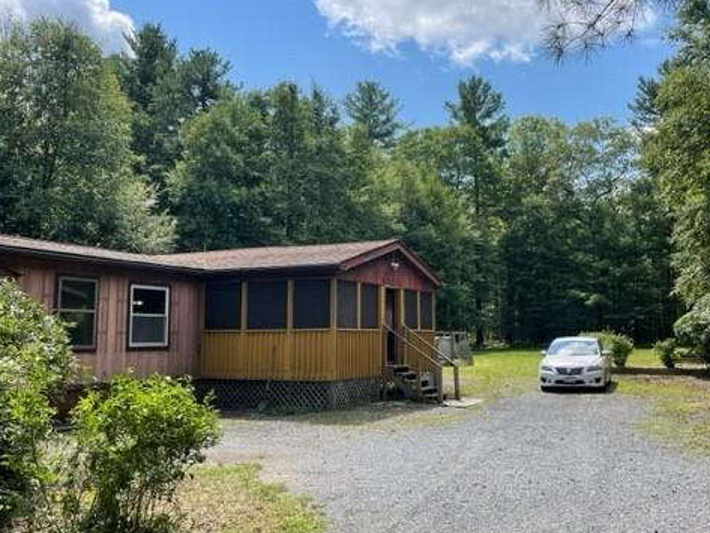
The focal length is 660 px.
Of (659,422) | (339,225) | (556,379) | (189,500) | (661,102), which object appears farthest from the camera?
(339,225)

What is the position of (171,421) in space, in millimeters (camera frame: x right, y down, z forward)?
(-1293, 1095, 4816)

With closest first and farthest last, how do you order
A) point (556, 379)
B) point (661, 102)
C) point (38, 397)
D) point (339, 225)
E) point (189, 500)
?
point (38, 397)
point (189, 500)
point (556, 379)
point (661, 102)
point (339, 225)

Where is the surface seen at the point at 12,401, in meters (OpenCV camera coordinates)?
(-2.10, 0.83, 4.24)

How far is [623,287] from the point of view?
3748 centimetres

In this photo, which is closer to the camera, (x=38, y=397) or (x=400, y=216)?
(x=38, y=397)

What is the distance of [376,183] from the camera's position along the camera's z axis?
35945 mm

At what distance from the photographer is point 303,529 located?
524 cm

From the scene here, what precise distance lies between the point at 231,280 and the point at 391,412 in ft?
15.1

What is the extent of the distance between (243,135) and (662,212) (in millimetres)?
23504

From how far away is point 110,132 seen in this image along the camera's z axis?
1070 inches

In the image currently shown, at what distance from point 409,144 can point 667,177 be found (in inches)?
949

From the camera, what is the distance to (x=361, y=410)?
1328cm

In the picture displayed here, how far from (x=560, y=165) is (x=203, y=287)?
3201 cm

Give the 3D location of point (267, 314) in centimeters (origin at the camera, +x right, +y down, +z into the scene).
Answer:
(-185, 103, 1439)

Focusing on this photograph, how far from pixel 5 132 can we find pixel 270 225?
1169cm

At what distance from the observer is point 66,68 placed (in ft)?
87.4

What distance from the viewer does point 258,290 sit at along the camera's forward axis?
47.6ft

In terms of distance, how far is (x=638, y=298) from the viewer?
37.1 metres

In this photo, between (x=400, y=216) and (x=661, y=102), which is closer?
(x=661, y=102)

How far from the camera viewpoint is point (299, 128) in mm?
34341

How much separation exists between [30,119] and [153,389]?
975 inches

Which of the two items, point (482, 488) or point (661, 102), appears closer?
point (482, 488)
